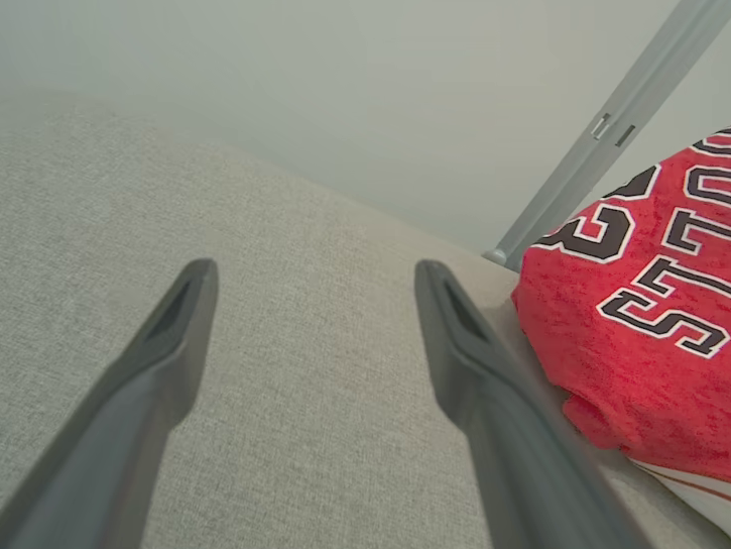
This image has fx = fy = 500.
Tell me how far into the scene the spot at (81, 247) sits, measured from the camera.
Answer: 27.5 cm
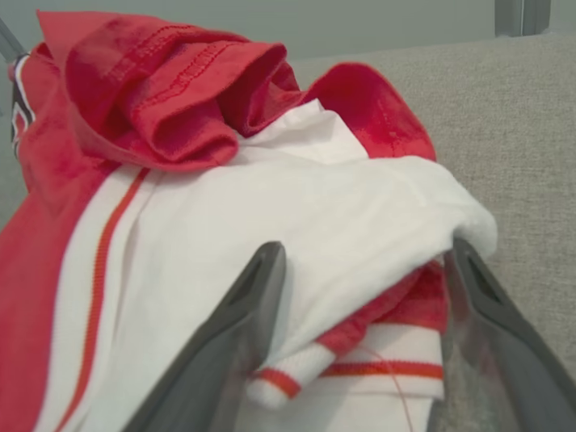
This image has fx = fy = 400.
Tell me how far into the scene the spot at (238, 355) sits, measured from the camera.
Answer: 7.8 cm
